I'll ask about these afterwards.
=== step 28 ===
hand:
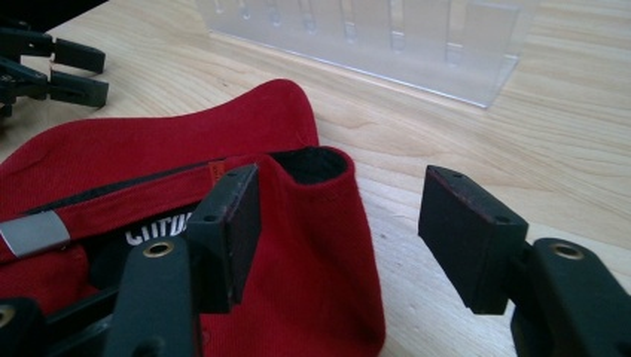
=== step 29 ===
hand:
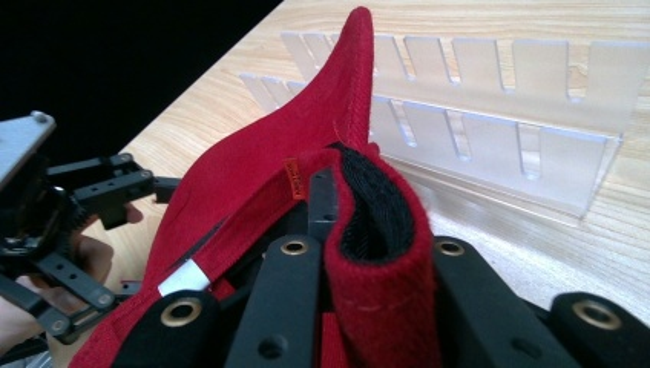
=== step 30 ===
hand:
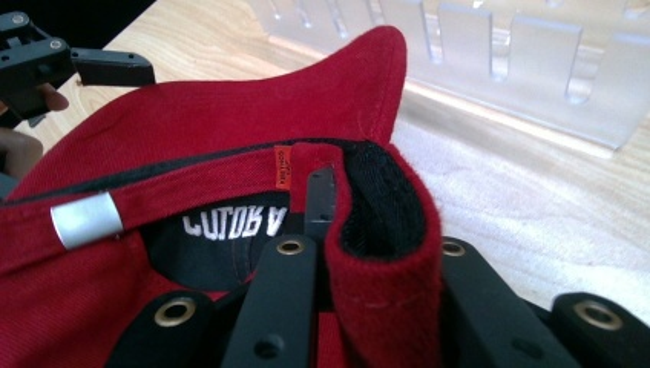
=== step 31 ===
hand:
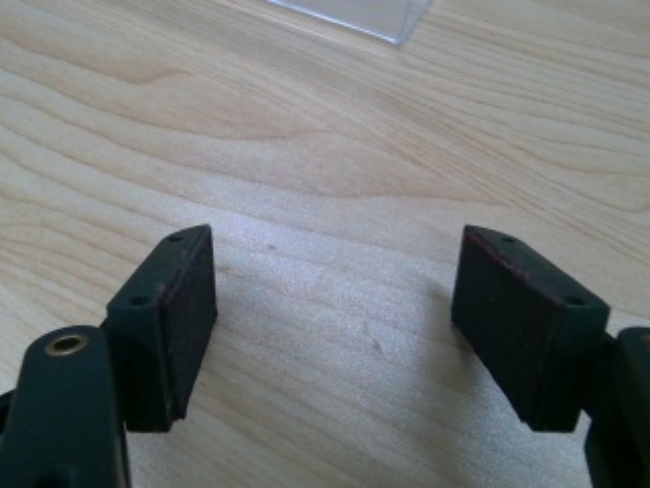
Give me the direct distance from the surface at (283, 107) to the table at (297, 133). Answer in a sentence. As the crow flies, the surface at (283, 107) to the table at (297, 133) is 1.2 centimeters.
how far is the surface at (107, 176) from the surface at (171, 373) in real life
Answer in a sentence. Between the surface at (171, 373) and the surface at (107, 176), the distance is 8.1 centimeters.
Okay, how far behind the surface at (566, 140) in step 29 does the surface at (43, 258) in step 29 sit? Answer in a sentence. From the camera, the surface at (43, 258) in step 29 is more distant than the surface at (566, 140) in step 29 by 3.5 centimeters.
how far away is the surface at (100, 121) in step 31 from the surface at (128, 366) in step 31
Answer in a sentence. The surface at (100, 121) in step 31 lies at a distance from the surface at (128, 366) in step 31 of about 9.9 centimeters.
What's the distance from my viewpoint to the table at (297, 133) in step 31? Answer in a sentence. The estimated depth of the table at (297, 133) in step 31 from the camera is 13.5 centimeters.
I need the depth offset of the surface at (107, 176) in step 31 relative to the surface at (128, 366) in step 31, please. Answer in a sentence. With the surface at (128, 366) in step 31 set to zero depth, the surface at (107, 176) in step 31 sits at 6.0 centimeters.
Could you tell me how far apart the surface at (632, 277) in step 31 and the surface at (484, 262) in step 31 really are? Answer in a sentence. From the surface at (632, 277) in step 31 to the surface at (484, 262) in step 31 it is 5.9 centimeters.
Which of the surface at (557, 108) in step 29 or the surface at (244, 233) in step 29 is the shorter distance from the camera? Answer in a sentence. Of the surface at (557, 108) in step 29 and the surface at (244, 233) in step 29, the camera is closer to the surface at (244, 233) in step 29.
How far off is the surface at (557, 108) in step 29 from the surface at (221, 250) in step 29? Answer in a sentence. The direct distance between the surface at (221, 250) in step 29 and the surface at (557, 108) in step 29 works out to 22.9 centimeters.
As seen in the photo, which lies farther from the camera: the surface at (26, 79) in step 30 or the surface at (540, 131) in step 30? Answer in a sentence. Between the surface at (540, 131) in step 30 and the surface at (26, 79) in step 30, the one that lies farther from the camera is the surface at (540, 131) in step 30.
